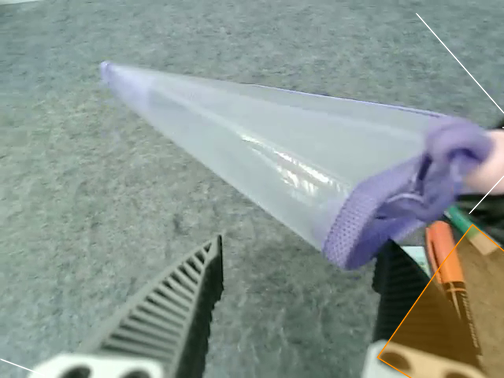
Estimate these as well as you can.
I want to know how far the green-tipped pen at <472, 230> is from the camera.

About 231 millimetres.

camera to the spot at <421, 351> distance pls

About 74 millimetres.

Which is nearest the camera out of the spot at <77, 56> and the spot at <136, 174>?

The spot at <136, 174>.

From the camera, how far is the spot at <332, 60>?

About 341 millimetres.

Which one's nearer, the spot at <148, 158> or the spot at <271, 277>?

The spot at <271, 277>.

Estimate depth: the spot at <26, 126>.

About 305 millimetres.

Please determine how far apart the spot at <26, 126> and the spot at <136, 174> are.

About 116 millimetres.

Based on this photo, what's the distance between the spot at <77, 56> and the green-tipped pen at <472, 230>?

About 372 millimetres.

